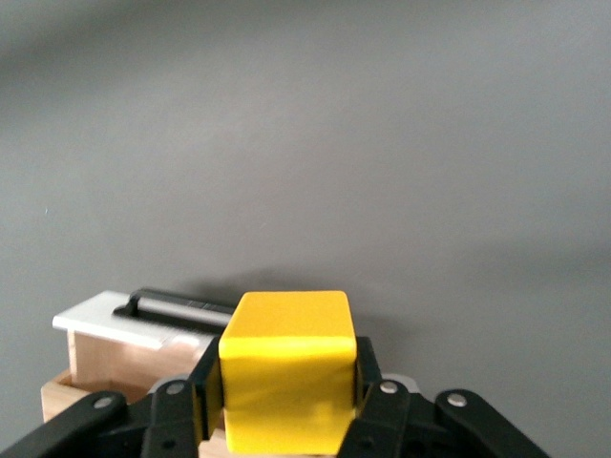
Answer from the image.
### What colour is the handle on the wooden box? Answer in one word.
Black

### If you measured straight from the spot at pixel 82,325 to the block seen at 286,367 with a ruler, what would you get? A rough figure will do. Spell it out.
thirty-five centimetres

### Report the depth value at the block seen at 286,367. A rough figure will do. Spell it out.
thirteen centimetres

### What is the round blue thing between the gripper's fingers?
It's a yellow block, not round or blue.

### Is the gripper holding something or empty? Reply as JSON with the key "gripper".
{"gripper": "holding something"}

